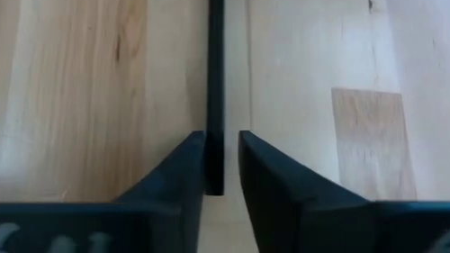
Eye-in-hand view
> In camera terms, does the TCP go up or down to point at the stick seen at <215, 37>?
Up in the wrist-cam view.
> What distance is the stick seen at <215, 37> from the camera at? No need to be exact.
Looks like 0.11 m.
